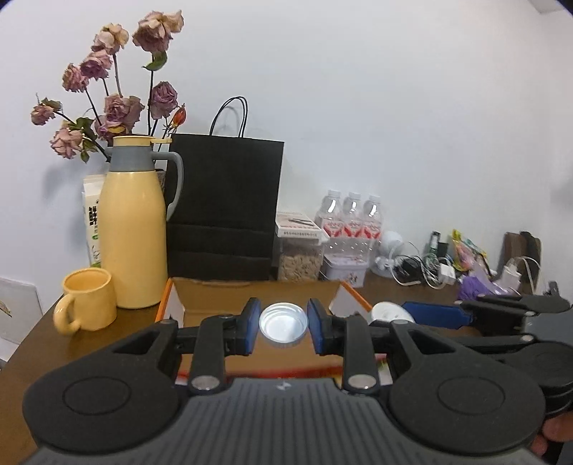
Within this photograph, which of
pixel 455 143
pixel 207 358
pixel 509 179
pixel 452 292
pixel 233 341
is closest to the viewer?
pixel 207 358

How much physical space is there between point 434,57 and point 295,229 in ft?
2.547

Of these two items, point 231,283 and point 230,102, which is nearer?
point 231,283

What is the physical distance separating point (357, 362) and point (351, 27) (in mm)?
851

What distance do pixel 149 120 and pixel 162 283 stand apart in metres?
0.322

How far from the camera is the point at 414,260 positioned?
0.764 metres

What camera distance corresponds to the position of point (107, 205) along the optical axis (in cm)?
38.2

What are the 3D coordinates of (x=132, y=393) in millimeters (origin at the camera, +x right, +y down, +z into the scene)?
(-36, 37, 49)

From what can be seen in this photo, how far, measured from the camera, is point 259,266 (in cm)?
61.5

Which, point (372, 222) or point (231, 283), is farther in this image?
point (372, 222)

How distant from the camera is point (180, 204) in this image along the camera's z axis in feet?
1.827

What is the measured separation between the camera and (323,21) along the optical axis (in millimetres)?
566

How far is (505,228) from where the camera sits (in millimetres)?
917

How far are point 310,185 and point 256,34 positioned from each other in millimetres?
449

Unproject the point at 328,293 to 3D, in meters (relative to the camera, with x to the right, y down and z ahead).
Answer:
(0.087, 0.107, 0.519)

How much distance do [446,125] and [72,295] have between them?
1077 millimetres

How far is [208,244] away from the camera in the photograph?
1.925ft

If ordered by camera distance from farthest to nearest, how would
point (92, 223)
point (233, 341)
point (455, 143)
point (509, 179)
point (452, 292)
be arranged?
point (509, 179), point (455, 143), point (452, 292), point (92, 223), point (233, 341)

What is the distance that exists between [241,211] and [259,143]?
0.155 m

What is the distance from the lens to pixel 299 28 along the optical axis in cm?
56.5

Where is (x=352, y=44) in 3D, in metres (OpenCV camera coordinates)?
(0.195, -0.560, 0.602)

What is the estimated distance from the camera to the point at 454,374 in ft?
0.179

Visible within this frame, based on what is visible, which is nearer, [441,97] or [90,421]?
[90,421]
